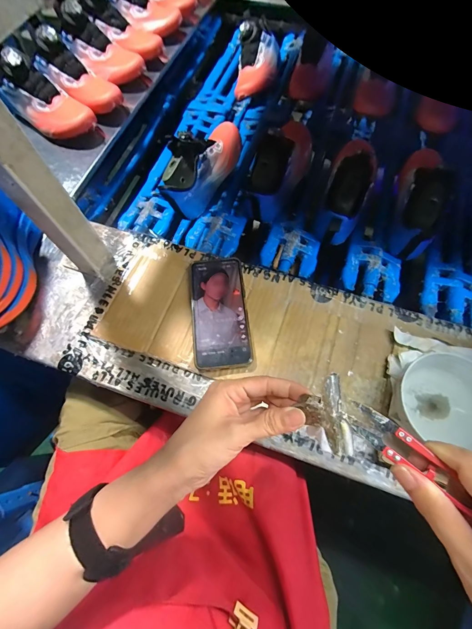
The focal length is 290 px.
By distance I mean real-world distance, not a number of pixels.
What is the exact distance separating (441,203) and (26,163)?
0.537 metres

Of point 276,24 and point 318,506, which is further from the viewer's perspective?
point 318,506

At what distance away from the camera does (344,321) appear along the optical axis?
40.4cm

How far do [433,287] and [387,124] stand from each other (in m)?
0.380

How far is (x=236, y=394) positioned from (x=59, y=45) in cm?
70.1

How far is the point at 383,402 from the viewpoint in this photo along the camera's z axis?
1.171 feet

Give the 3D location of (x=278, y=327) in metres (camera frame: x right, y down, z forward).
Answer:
(0.059, 0.019, 0.404)

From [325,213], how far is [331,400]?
0.335 meters

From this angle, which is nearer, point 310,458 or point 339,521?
point 310,458

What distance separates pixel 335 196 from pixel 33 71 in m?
0.575

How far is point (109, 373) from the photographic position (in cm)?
38.7

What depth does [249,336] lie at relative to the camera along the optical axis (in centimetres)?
38.7

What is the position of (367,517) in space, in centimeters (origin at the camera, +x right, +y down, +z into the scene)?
(42.6, 65.8, 92.6)

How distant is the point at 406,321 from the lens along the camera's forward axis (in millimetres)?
404

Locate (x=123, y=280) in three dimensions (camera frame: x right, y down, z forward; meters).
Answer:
(-0.171, -0.052, 0.435)

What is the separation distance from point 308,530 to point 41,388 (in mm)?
737

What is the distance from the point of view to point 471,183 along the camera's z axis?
54.8cm

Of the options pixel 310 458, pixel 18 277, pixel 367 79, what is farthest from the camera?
pixel 367 79

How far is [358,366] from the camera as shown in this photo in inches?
14.97

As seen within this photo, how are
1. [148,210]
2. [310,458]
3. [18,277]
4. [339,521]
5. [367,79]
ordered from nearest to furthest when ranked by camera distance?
[310,458] < [18,277] < [148,210] < [367,79] < [339,521]

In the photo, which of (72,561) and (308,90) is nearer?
(72,561)

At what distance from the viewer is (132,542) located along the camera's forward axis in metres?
0.232

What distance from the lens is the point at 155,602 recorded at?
276mm
